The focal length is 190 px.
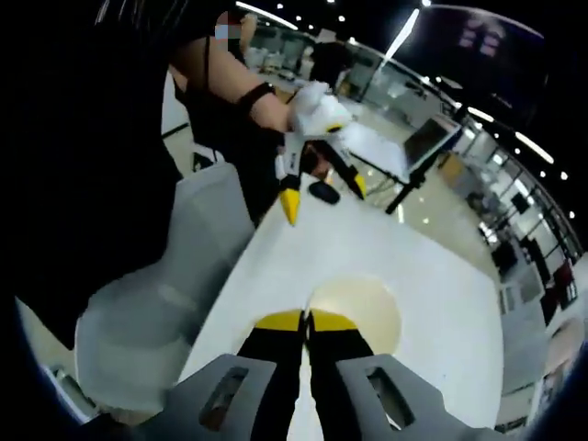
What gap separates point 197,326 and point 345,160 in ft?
1.355

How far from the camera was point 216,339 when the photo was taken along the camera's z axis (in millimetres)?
255

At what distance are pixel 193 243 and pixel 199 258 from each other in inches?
1.26

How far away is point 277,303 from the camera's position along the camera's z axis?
335 mm

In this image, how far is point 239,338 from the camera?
0.889ft

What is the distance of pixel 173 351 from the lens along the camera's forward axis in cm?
23.5

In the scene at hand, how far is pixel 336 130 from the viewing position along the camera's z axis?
253mm

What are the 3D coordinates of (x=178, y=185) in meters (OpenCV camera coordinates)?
(-0.177, -0.055, 0.233)

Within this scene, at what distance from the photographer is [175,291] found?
24.9 centimetres

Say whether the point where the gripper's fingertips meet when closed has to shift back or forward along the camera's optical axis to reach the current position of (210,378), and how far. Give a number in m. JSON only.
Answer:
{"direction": "back", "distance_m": 0.083}

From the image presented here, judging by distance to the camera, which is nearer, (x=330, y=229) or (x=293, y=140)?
(x=293, y=140)

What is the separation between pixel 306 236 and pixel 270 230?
3.36 inches

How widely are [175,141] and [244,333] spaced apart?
244.1 centimetres

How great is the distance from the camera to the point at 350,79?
4571 millimetres

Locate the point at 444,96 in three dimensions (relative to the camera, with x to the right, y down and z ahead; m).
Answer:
(4.127, -3.752, 3.661)

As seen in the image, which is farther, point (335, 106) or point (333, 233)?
point (333, 233)

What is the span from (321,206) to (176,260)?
39.8 cm

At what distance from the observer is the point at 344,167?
322mm

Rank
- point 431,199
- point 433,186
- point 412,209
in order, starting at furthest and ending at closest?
1. point 433,186
2. point 431,199
3. point 412,209

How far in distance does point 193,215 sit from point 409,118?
6.396 m

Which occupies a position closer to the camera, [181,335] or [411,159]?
[181,335]

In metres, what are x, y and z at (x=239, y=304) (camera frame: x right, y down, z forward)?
(-0.113, 0.142, 0.310)

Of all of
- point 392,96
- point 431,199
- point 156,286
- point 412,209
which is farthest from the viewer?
point 392,96

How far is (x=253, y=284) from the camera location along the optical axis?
1.124ft

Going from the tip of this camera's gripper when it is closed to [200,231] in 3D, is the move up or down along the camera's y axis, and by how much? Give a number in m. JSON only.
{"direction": "up", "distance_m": 0.043}

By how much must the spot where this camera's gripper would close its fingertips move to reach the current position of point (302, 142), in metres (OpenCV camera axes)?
(-0.012, -0.176, 0.147)

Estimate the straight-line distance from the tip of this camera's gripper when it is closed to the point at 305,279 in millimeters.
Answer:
264
